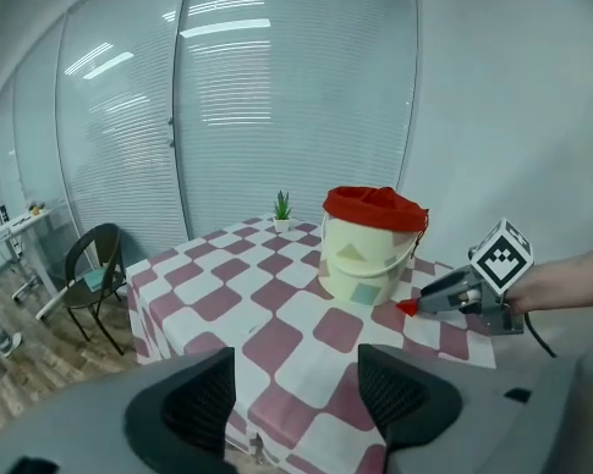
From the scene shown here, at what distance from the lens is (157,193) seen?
0.843m

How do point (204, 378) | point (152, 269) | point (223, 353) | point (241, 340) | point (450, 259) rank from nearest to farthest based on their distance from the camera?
point (204, 378), point (223, 353), point (241, 340), point (152, 269), point (450, 259)

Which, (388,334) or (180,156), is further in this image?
(180,156)

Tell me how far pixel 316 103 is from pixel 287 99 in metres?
0.118

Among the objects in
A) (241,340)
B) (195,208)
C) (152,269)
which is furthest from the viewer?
(195,208)

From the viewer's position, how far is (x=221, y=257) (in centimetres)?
45.9

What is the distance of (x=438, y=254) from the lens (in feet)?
2.777

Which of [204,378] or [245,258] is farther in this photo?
[245,258]

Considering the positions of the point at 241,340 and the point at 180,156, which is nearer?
the point at 241,340

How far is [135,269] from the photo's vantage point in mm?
370

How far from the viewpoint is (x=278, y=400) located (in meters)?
0.168

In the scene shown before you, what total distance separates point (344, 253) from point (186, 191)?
89.9 centimetres

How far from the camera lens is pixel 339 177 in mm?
838

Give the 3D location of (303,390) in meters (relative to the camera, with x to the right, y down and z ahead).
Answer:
(0.009, 0.189, 0.182)

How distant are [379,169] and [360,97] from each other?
33.2 cm

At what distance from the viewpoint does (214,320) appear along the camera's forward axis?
271 millimetres

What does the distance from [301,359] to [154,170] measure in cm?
105.9

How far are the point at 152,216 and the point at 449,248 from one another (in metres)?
1.594

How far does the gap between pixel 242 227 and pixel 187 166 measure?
1.633 feet

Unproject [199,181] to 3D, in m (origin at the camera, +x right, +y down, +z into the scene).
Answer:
(-0.476, -0.285, 0.851)

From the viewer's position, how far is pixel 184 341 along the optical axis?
0.739 feet

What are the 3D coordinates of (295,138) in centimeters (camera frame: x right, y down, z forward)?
(-0.5, -43.4, 77.4)

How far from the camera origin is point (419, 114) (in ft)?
2.181
